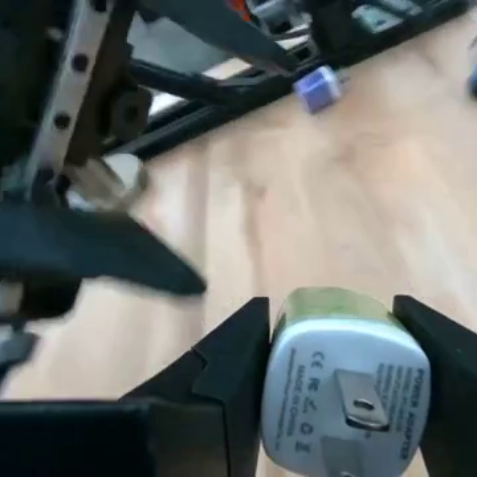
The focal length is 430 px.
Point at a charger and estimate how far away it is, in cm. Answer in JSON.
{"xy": [346, 388], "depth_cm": 7.4}
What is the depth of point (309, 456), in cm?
7.7
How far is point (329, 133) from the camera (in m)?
0.394
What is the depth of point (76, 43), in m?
0.135
